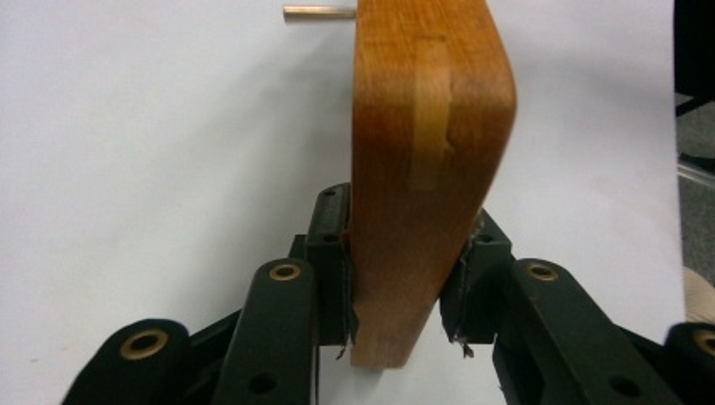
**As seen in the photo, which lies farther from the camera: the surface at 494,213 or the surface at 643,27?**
The surface at 643,27.

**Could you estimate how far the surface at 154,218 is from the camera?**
0.178 m.

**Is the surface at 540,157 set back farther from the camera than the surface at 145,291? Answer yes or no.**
Yes.

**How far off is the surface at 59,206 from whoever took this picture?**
0.178 m.

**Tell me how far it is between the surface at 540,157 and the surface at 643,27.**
0.205 m.

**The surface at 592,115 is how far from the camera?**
0.242 m.

